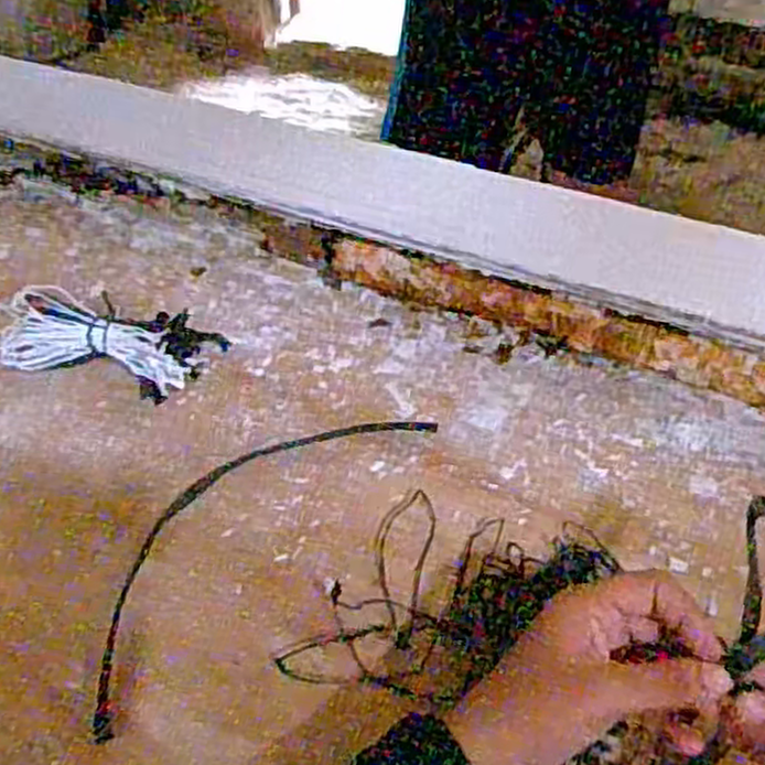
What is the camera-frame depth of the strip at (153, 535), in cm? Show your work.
Opposite edges: (92, 739), (430, 421)
Real span parallel to the image plane: about 29.3 cm
Span in pixels = sqrt((430 - 92)^2 + (739 - 421)^2) = 464 px
Focal length: about 850 px
Depth = focal length * real span / span in pixels = 850 * 29.3 / 464 = 53.7 cm
